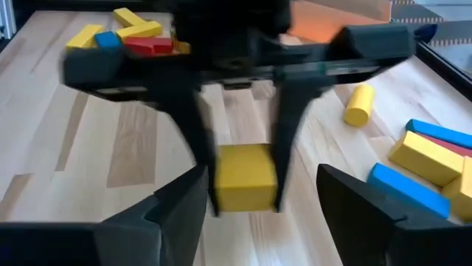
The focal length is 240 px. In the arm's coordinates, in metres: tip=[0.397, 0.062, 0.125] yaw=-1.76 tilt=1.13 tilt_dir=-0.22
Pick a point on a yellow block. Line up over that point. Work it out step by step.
Yellow block: at (245, 181)
Going straight down, the gripper lands at: (256, 207)
Gap right in the image ≈ -0.007 m
Gap up in the image ≈ 0.008 m
Image right, in the arm's axes = (cos(yaw), sin(yaw)) = (cos(-1.76), sin(-1.76)) = (-0.188, -0.982)
Image up, in the arm's axes = (-sin(yaw), cos(yaw)) = (0.982, -0.188)
Move = gap right · image right + gap up · image up = -0.007 · (-0.188, -0.982) + 0.008 · (0.982, -0.188) = (0.009, 0.005) m
Goal = tip + move = (0.397, 0.062) + (0.009, 0.005) = (0.406, 0.067) m
Length of the move = √(0.009² + 0.005²) = 0.010 m
Lined up before moving (within 0.02 m)? 0.010 < 0.02, so yes
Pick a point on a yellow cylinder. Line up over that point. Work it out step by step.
Yellow cylinder: at (356, 114)
Going straight down, the gripper lands at: (256, 207)
Gap right in the image ≈ 0.148 m
Gap up in the image ≈ 0.175 m
Image right, in the arm's axes = (cos(yaw), sin(yaw)) = (cos(-1.76), sin(-1.76)) = (-0.188, -0.982)
Image up, in the arm's axes = (-sin(yaw), cos(yaw)) = (0.982, -0.188)
Move = gap right · image right + gap up · image up = 0.148 · (-0.188, -0.982) + 0.175 · (0.982, -0.188) = (0.144, -0.178) m
Goal = tip + move = (0.397, 0.062) + (0.144, -0.178) = (0.541, -0.116) m
Length of the move = √(0.144² + (-0.178)²) = 0.229 m
Lined up before moving (within 0.02 m)? 0.229 ≥ 0.02, so no
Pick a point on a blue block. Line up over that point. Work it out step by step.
Blue block: at (386, 178)
Going straight down, the gripper lands at: (256, 207)
Gap right in the image ≈ 0.153 m
Gap up in the image ≈ 0.082 m
Image right, in the arm's axes = (cos(yaw), sin(yaw)) = (cos(-1.76), sin(-1.76)) = (-0.188, -0.982)
Image up, in the arm's axes = (-sin(yaw), cos(yaw)) = (0.982, -0.188)
Move = gap right · image right + gap up · image up = 0.153 · (-0.188, -0.982) + 0.082 · (0.982, -0.188) = (0.052, -0.166) m
Goal = tip + move = (0.397, 0.062) + (0.052, -0.166) = (0.449, -0.104) m
Length of the move = √(0.052² + (-0.166)²) = 0.174 m
Lined up before moving (within 0.02 m)? 0.174 ≥ 0.02, so no
